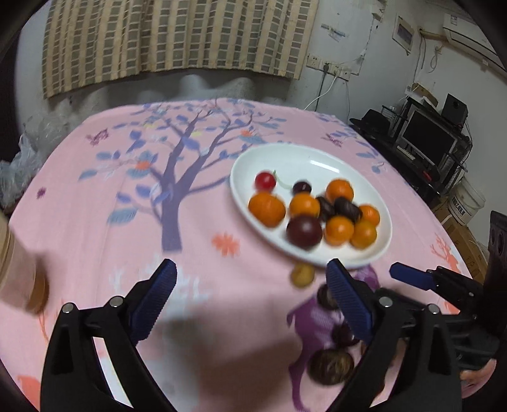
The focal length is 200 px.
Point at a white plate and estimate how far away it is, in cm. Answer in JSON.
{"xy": [285, 158], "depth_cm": 34.3}
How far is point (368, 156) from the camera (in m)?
0.449
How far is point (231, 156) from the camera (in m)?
0.343
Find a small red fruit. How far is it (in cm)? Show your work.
Position in the image: (265, 181)
Edge pixels: (254, 180), (276, 182)
Span in the image = sqrt((276 - 254)^2 + (182 - 180)^2) = 22 px
Physical span: about 3.0 cm
Depth = focal length * physical span / span in the image = 200 * 3.0 / 22 = 27.3 cm
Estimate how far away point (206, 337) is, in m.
0.141
